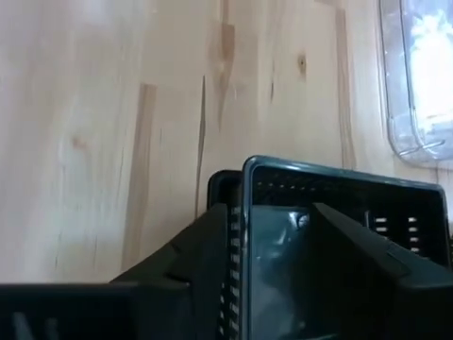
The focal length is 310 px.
- Estimate how far the black basket @ (396, 206) sits to the left or right of the gripper tips. I need it in cm.
- The side-to-side move that centers the gripper on the black basket @ (396, 206) is 8.8 centimeters to the right.
- Looking down the gripper's axis, how far ahead of the tips is the black basket @ (396, 206) (cm)?
- To be level with the black basket @ (396, 206), the gripper must still advance 8.5 centimeters.
